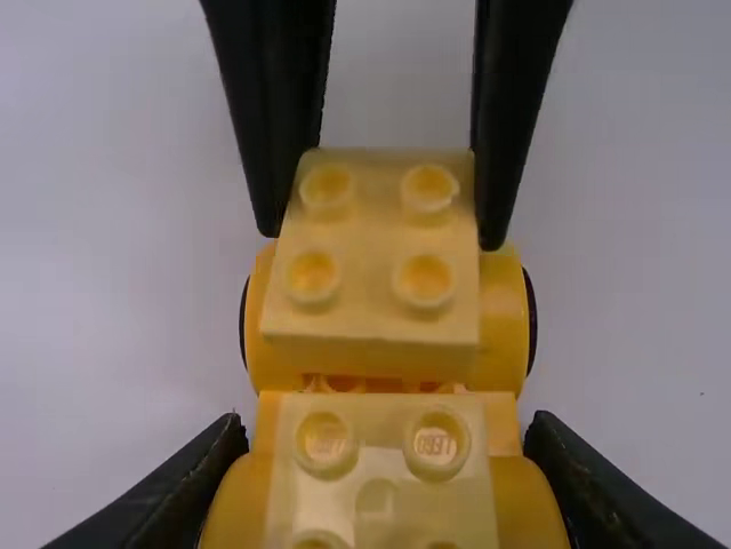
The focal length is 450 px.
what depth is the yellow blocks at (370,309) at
6.5 centimetres

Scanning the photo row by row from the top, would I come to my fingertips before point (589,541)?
yes

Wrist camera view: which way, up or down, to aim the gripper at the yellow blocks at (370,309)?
up

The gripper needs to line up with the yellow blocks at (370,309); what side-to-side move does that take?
left by 0.1 centimetres

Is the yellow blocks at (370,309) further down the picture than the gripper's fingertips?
no

